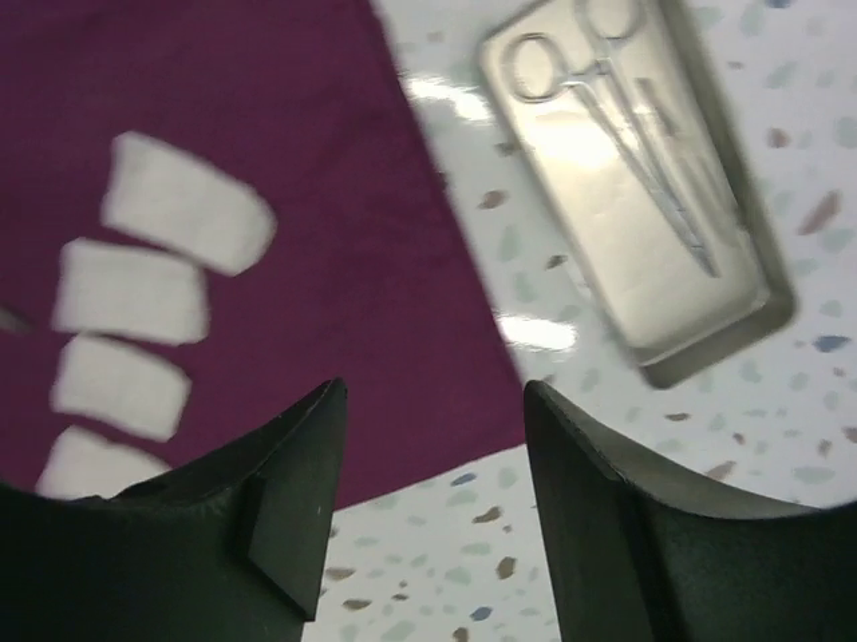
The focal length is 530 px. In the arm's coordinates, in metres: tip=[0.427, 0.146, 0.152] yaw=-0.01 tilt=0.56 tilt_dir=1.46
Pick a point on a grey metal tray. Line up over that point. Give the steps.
Grey metal tray: at (679, 317)
Spot straight below the gripper: (420, 280)
Gap right in the image ≈ 0.146 m
Gap up in the image ≈ -0.023 m
Image right, in the arm's axes = (cos(yaw), sin(yaw)) = (cos(-0.01), sin(-0.01)) = (1.000, -0.010)
Image up, in the arm's axes = (-sin(yaw), cos(yaw)) = (0.010, 1.000)
Move = gap right × image right + gap up × image up = 0.146 × (1.000, -0.010) + (-0.023) × (0.010, 1.000) = (0.146, -0.024) m
New position = tip + move = (0.427, 0.146) + (0.146, -0.024) = (0.573, 0.122) m
Distance to move = √(0.146² + (-0.024)²) = 0.148 m
Lined up before moving (within 0.02 m)? 0.148 ≥ 0.02, so no
